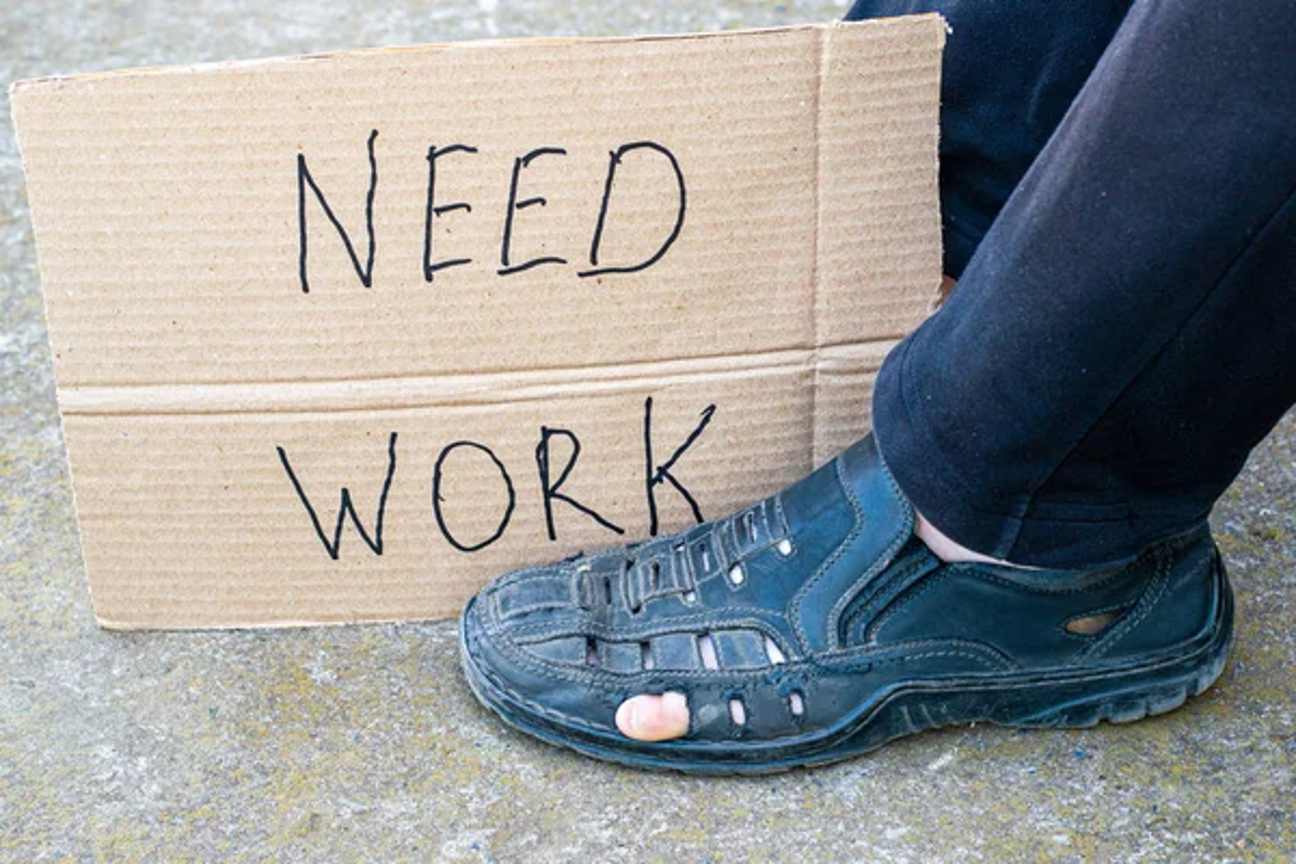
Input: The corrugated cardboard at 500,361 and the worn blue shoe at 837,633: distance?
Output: About 179 millimetres.
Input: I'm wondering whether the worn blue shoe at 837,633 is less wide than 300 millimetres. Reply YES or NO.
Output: YES
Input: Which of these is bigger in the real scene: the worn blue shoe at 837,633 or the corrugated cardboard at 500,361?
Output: The corrugated cardboard is the larger one.
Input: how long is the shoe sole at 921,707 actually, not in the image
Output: Somewhere around 281 millimetres.
